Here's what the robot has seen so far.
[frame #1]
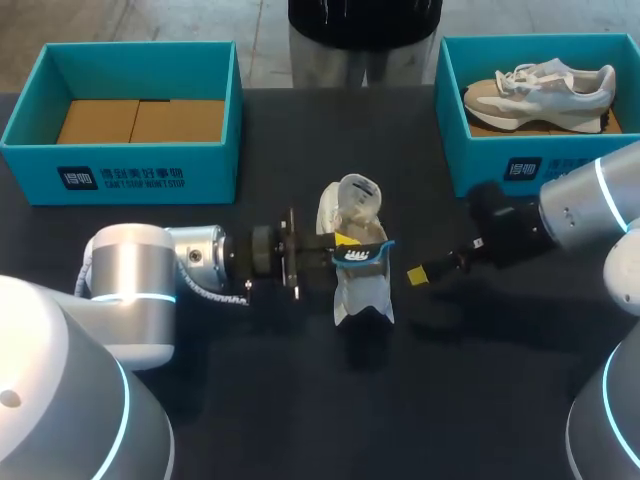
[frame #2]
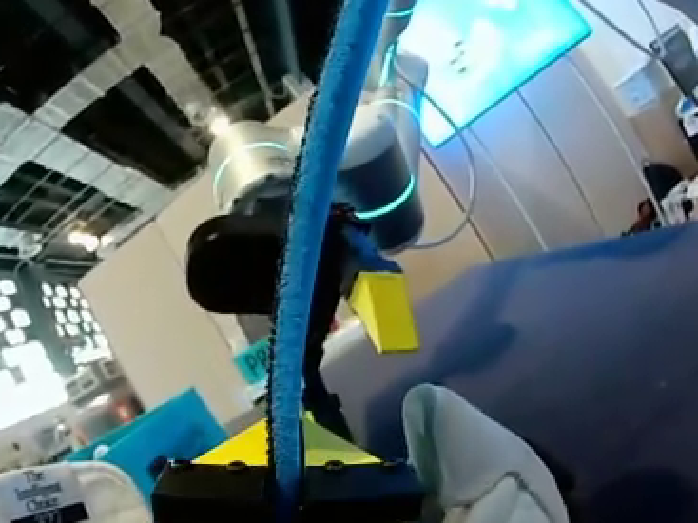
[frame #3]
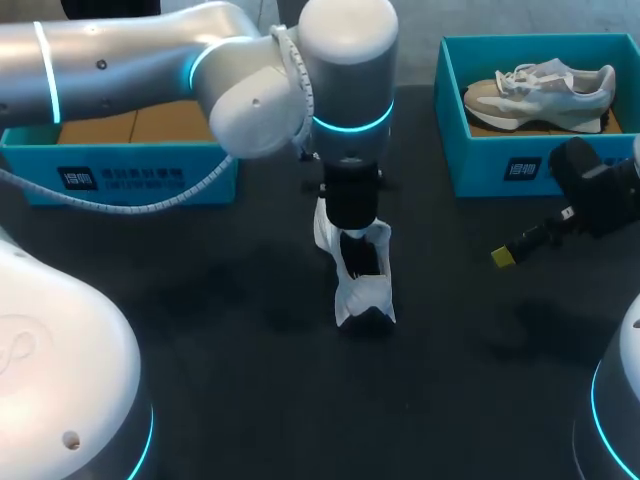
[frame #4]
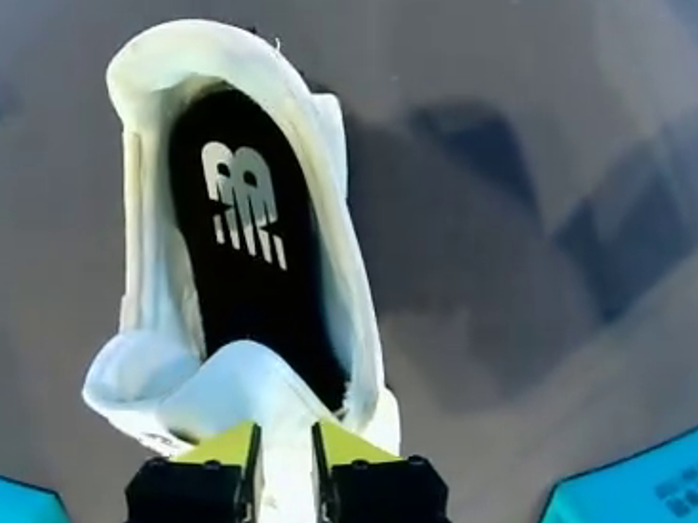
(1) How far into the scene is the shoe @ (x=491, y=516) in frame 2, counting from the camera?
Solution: 0.1 m
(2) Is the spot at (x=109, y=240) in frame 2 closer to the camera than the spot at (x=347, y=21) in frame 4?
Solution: no
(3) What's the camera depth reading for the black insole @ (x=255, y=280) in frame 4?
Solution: 0.2 m
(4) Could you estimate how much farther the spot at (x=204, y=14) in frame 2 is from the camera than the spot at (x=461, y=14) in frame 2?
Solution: 3.1 m
